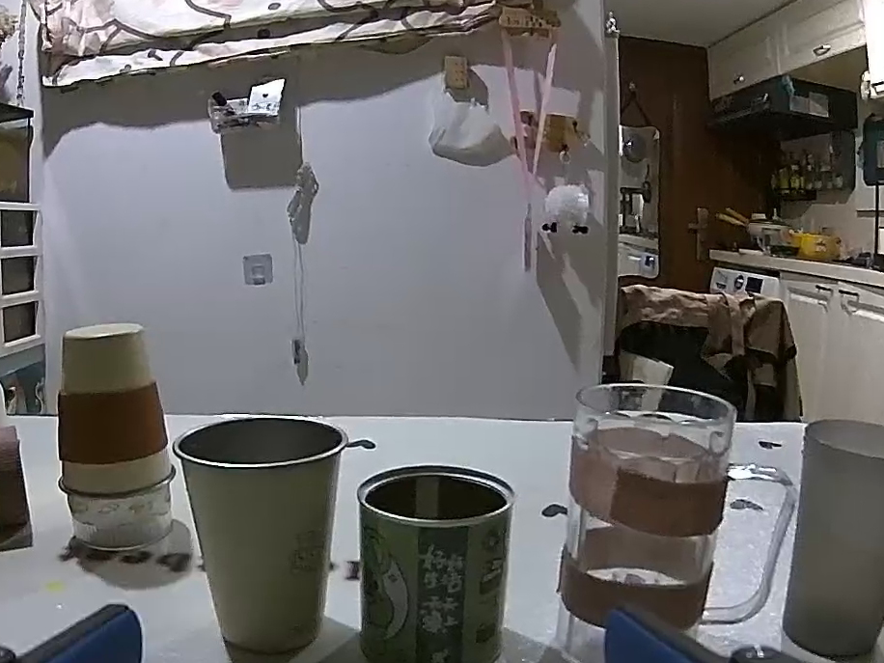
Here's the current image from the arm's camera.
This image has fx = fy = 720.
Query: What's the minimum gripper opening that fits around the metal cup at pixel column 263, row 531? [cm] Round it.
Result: 6 cm
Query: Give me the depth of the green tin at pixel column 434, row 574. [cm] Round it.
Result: 30 cm
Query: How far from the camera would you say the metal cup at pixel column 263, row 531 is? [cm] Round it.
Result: 32 cm
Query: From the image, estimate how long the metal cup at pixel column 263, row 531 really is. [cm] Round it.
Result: 12 cm
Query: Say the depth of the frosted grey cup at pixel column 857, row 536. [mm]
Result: 287 mm
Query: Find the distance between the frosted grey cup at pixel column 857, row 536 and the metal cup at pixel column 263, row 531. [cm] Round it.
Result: 28 cm
